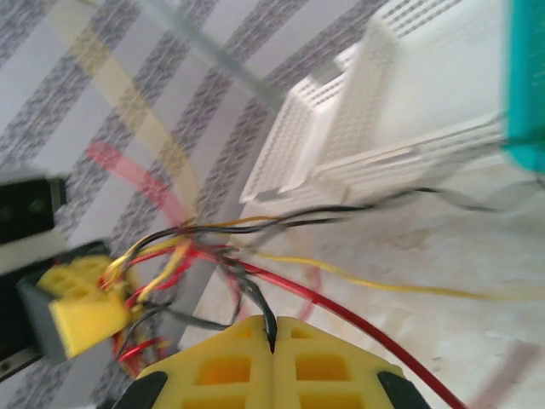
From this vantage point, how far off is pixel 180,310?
Roughly 80.6 cm.
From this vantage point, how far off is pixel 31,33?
Roughly 68.4 cm.
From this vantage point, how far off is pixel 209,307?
Roughly 71.1 cm.
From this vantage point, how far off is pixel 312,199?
Roughly 53.0 cm.
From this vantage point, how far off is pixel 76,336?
Roughly 18.5 cm.
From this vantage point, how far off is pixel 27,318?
Roughly 21.0 cm.
